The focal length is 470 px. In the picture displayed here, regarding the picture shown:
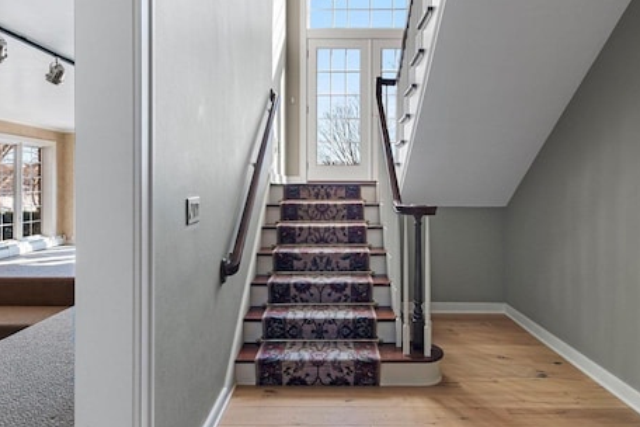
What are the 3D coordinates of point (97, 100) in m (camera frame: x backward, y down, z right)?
(-1.38, -0.34, -0.66)

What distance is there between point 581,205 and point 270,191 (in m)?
2.50

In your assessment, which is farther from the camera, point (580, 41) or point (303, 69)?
point (303, 69)

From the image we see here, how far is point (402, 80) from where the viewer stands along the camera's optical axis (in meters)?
3.80

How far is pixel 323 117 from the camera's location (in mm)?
5436

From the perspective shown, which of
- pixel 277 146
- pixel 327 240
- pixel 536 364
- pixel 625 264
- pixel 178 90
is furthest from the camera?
pixel 277 146

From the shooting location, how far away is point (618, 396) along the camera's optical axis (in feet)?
8.43

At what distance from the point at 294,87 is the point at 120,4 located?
4.12m

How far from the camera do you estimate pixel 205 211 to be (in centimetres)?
213

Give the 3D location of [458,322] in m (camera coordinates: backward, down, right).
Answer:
(-4.00, 0.92, 1.19)

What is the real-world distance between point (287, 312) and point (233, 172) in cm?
103

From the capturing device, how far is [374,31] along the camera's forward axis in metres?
5.34

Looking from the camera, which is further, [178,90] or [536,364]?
[536,364]

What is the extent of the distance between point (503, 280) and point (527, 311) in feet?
1.64

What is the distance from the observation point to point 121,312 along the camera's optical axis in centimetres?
141

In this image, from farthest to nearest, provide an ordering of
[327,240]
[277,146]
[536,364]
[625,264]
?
[277,146] → [327,240] → [536,364] → [625,264]

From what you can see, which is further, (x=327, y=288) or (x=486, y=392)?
(x=327, y=288)

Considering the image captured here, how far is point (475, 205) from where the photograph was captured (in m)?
4.15

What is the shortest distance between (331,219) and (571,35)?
2284 mm

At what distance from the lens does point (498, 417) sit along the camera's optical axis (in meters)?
2.38

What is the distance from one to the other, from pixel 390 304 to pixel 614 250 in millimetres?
1416

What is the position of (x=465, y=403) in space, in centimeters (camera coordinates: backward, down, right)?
(-253, 102, 78)

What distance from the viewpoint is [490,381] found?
2.80 metres
